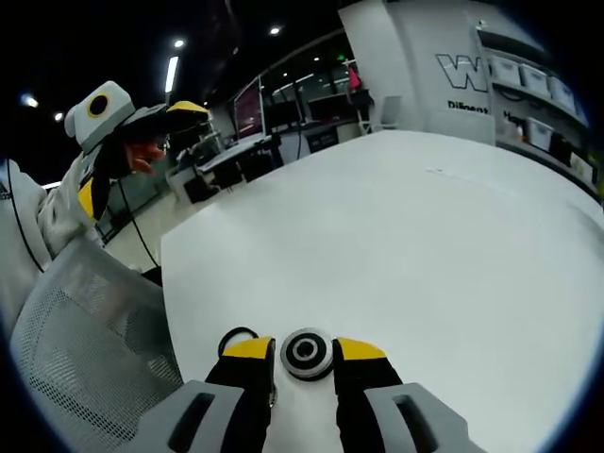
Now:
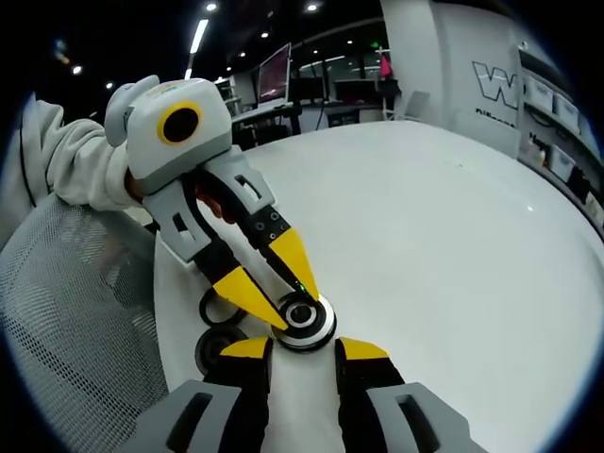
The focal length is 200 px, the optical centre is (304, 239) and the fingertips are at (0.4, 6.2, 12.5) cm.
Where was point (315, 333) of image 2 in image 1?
[317, 363]
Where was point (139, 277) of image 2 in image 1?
[148, 327]
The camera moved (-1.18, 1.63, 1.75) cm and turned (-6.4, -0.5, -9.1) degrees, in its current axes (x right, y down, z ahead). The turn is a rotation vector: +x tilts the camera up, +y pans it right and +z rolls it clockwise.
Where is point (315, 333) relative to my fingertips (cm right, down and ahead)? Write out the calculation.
Match in image 1: (317, 363)
Lens distortion: too large to triangulate
Estimated depth ≈ 11.2 cm
Right of the camera ≈ 0.7 cm
Down from the camera ≈ 5.7 cm
Offset = (right, down, depth) − fingertips = (0.7, 5.7, 11.2) − (0.4, 6.2, 12.5) = (0.3, -0.5, -1.3) cm
Between the fingers? yes
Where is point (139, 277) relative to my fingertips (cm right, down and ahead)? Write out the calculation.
Match in image 1: (148, 327)
Lens distortion: too large to triangulate
Estimated depth ≈ 18.4 cm
Right of the camera ≈ -20.8 cm
Down from the camera ≈ 4.9 cm
Offset = (right, down, depth) − fingertips = (-20.8, 4.9, 18.4) − (0.4, 6.2, 12.5) = (-21.2, -1.3, 5.9) cm
Between the fingers? no
